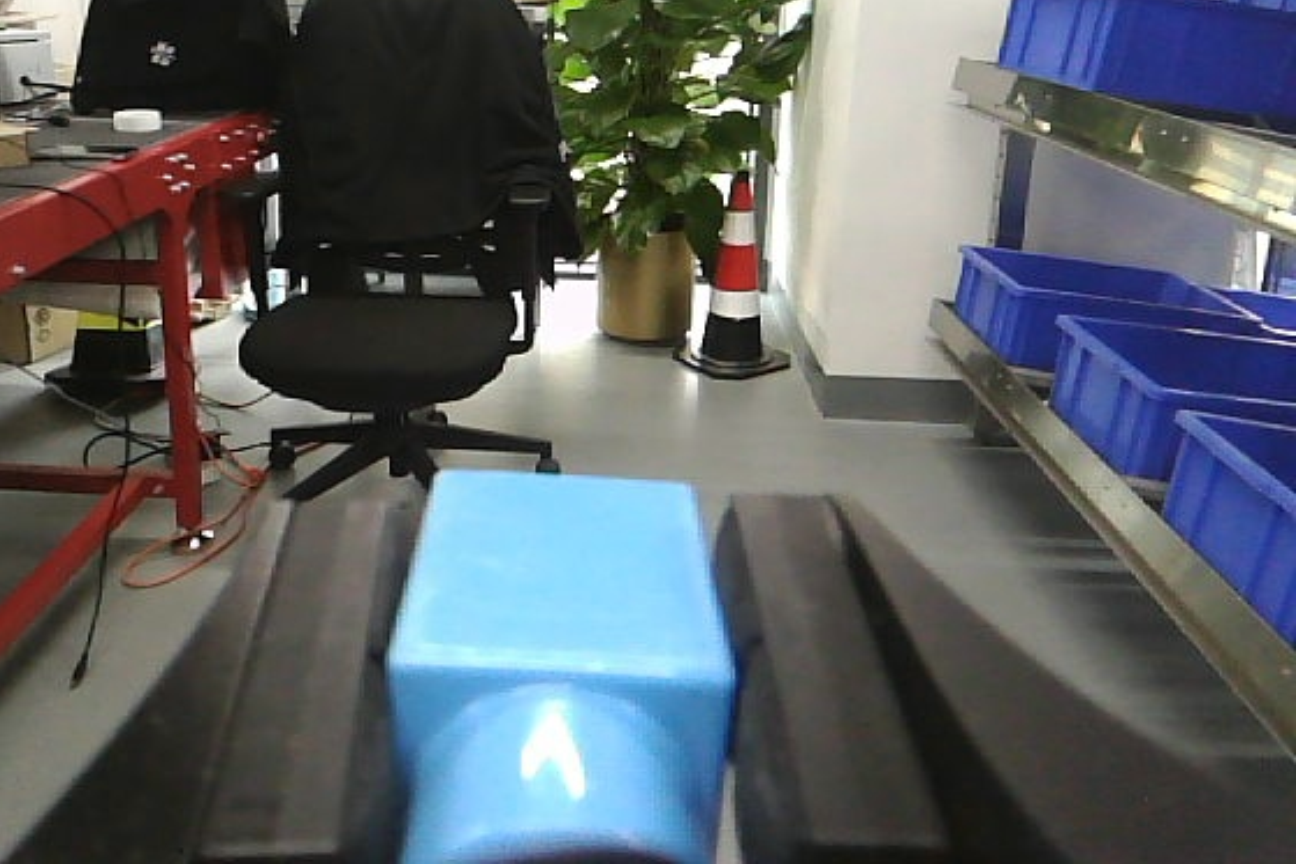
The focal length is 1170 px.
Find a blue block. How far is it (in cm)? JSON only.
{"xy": [559, 633], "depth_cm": 8.8}
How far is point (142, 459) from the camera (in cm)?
247.2
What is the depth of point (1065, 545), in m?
2.232
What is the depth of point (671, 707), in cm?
8.6
